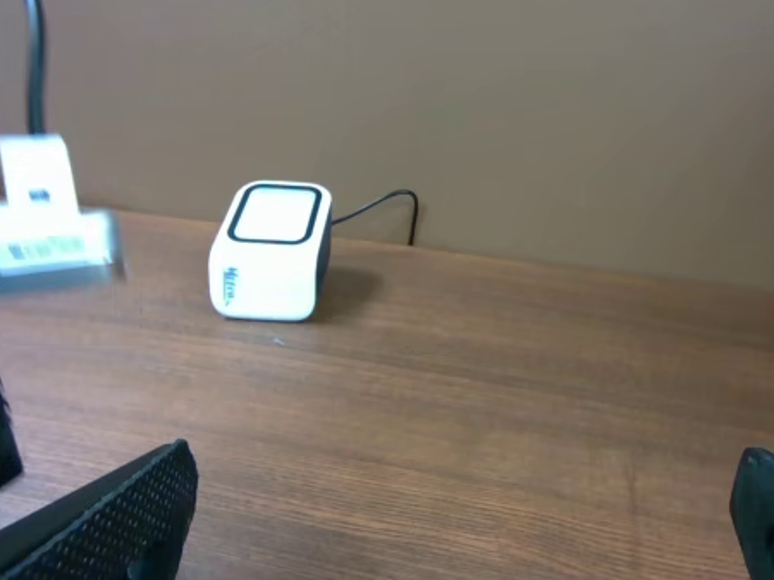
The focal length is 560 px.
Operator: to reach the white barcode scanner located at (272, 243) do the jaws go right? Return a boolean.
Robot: false
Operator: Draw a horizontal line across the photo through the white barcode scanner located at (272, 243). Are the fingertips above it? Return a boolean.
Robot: False.
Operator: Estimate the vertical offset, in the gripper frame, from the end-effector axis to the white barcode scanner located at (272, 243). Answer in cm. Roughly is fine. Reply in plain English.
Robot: The gripper's vertical error to the white barcode scanner located at (272, 243), expressed in its own frame, is 11 cm down.
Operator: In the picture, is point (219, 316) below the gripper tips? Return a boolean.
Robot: False.
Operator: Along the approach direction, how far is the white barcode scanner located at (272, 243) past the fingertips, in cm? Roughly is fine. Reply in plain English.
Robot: The along-axis distance from the fingertips to the white barcode scanner located at (272, 243) works out to 37 cm.
